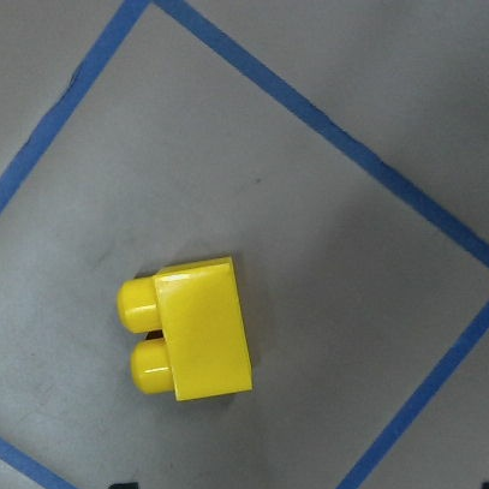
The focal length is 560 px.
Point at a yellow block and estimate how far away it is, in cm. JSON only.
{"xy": [189, 300], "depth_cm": 25.4}
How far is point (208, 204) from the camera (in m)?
0.276
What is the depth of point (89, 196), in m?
0.273
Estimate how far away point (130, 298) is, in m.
0.258
